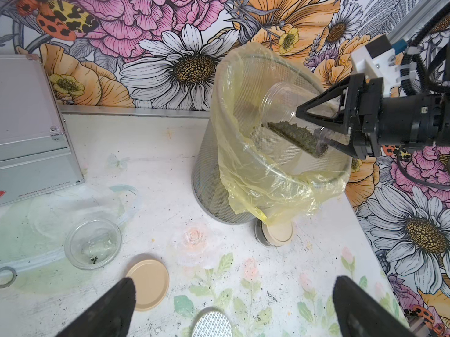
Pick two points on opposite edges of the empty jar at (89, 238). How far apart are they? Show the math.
Physical size ≈ 8.6 cm
Edge pixels: (81, 224), (105, 264)
Apparent size = sqrt((105 - 81)^2 + (264 - 224)^2) = 47 px
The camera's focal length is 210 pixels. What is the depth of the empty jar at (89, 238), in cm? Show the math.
Depth = focal length * physical size / apparent size = 210 * 8.6 / 47 = 38.4 cm
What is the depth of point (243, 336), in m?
0.415
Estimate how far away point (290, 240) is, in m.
0.552
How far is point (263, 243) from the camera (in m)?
0.516
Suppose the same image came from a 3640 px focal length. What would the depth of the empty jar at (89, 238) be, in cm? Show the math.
Depth = focal length * physical size / apparent size = 3640 * 8.6 / 47 = 666.0 cm
